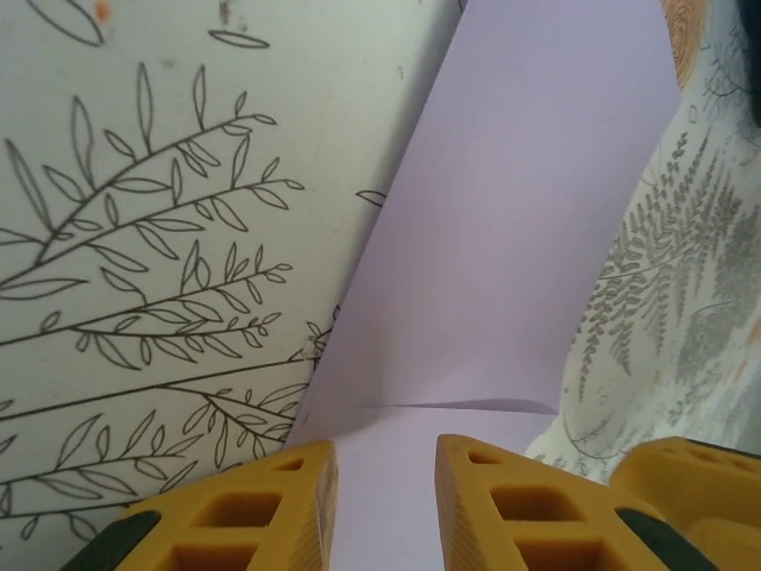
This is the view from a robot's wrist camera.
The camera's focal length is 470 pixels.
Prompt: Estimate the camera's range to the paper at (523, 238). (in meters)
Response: 0.114 metres

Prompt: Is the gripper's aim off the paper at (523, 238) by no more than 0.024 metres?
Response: no

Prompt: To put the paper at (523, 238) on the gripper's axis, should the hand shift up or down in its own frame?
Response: up

